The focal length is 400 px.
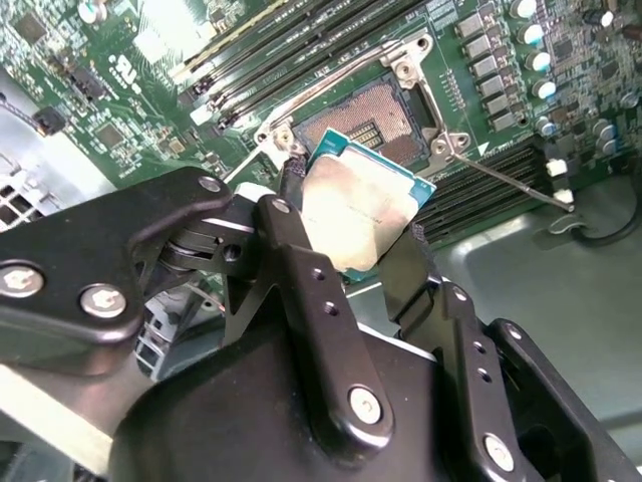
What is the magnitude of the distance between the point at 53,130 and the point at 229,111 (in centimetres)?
9.4

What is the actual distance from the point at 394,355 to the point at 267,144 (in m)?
0.15

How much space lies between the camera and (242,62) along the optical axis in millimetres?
194

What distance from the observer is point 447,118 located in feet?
0.69

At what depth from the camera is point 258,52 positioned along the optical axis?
191 millimetres

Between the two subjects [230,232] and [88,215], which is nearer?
[88,215]

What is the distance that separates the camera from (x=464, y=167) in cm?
22.4

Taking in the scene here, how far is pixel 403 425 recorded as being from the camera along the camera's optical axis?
72 millimetres

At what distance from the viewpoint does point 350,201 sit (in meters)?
0.15

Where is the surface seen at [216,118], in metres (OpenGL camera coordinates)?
(-0.053, 0.061, -0.202)

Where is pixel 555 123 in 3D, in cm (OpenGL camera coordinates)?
(12.5, 6.1, -20.9)

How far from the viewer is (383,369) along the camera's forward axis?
83 millimetres

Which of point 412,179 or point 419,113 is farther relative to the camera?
point 419,113

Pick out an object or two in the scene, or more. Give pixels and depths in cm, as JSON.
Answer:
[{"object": "cpu", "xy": [356, 211], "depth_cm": 14.9}]

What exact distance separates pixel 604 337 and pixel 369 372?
6.04 inches

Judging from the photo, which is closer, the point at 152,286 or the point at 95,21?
the point at 152,286

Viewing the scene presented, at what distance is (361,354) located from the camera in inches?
2.88

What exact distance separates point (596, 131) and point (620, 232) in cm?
5.6
